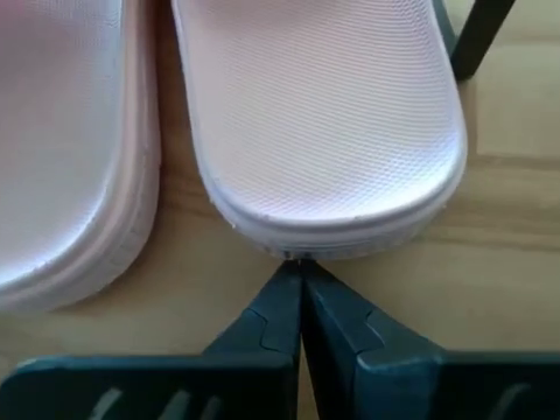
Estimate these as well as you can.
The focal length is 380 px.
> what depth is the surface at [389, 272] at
0.117 m.
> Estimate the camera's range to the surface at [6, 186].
0.110 m.
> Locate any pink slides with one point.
[308, 128]
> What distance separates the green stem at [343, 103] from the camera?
Not in this picture.
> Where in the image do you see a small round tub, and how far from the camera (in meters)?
Not in frame.
